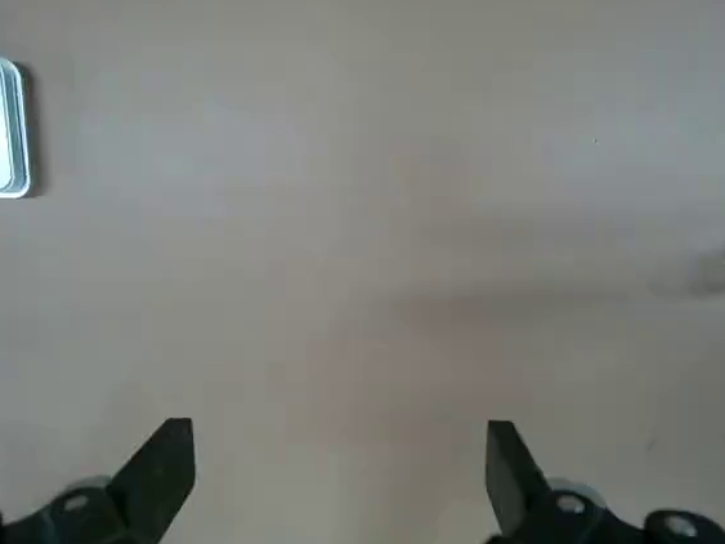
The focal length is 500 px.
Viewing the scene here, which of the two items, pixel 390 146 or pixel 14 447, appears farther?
pixel 14 447

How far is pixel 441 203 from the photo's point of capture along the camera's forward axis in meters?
0.590

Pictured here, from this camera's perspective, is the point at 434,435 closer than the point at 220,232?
No

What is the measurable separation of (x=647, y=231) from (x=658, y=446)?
28.6 centimetres

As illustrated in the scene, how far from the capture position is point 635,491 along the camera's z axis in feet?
2.156

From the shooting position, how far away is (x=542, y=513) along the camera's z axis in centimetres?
9.6

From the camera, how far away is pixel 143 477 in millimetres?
117

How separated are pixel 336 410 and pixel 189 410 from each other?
18.3 cm

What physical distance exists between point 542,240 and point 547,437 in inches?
10.11

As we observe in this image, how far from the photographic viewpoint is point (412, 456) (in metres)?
0.644

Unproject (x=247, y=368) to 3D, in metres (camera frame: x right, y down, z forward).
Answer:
(-0.141, 0.118, 0.620)

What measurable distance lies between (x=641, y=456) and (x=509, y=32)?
1.837 ft

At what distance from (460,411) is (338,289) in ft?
0.726

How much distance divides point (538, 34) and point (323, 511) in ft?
2.107

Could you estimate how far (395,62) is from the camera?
1.846 ft

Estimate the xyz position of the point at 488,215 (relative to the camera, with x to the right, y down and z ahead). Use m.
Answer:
(0.151, -0.067, 0.593)

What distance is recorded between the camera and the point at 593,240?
600mm

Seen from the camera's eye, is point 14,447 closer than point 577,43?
No

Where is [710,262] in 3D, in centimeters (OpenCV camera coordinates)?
(43.1, -1.2, 60.7)

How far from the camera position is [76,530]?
0.298 ft

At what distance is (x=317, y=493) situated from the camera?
2.132ft
